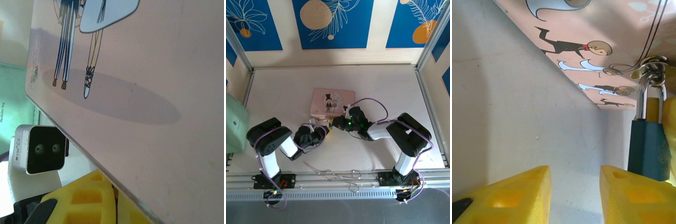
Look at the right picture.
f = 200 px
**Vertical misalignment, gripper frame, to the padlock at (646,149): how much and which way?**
Up by 2.1cm.

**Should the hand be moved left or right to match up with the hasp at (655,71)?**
Right.

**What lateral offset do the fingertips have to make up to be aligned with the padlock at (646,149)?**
Right by 2.7cm.

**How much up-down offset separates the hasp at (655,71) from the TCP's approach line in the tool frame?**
Up by 4.4cm.

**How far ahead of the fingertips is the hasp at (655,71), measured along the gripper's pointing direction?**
1.7cm.

